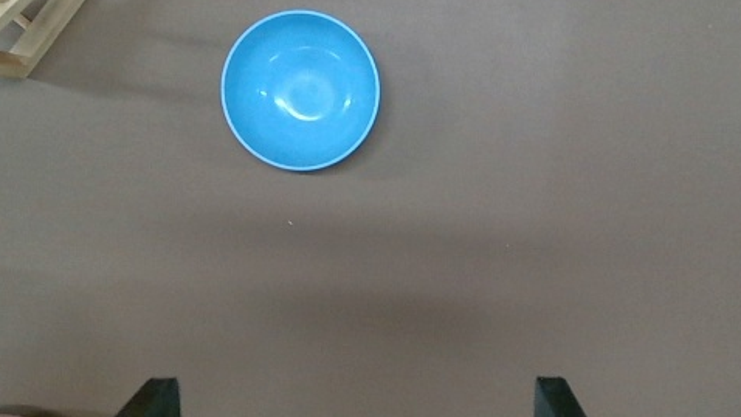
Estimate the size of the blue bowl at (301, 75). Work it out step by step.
Physical size ~ 13.6 cm
Edge pixels: (300, 11), (300, 169)
Size in pixels = 169 - 11 = 158 px
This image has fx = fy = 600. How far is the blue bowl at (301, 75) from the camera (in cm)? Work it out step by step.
Depth = focal length * physical size / size in pixels = 600 * 13.6 / 158 = 51.6 cm
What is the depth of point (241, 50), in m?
0.511
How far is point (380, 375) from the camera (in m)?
0.582
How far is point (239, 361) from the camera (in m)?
0.584
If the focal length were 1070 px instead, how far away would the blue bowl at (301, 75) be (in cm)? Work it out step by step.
Depth = focal length * physical size / size in pixels = 1070 * 13.6 / 158 = 92.1 cm
